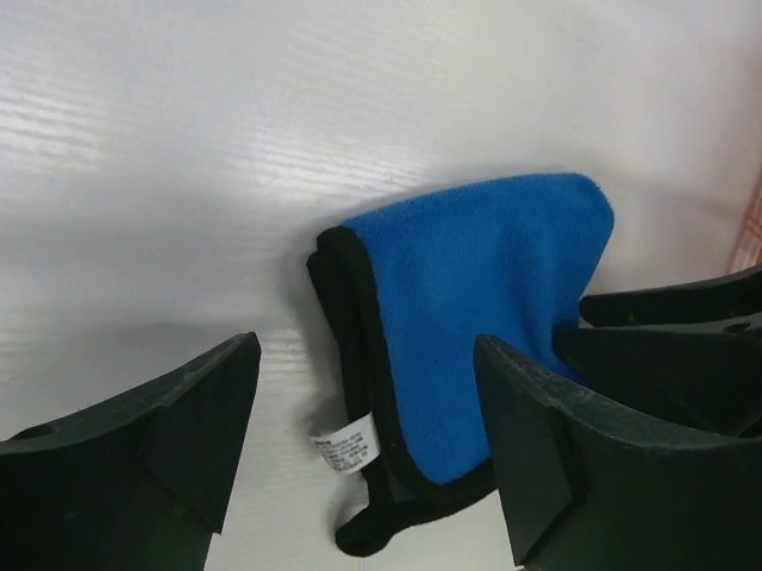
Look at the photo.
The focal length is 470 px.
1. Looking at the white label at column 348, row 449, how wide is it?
Roughly 24 millimetres.
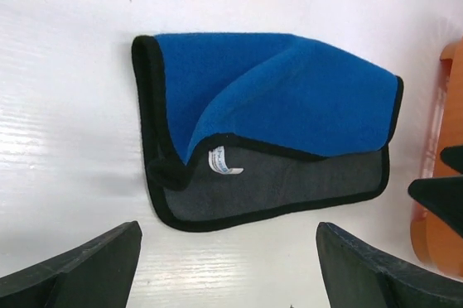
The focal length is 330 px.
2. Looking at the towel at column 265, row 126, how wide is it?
Roughly 158 millimetres.
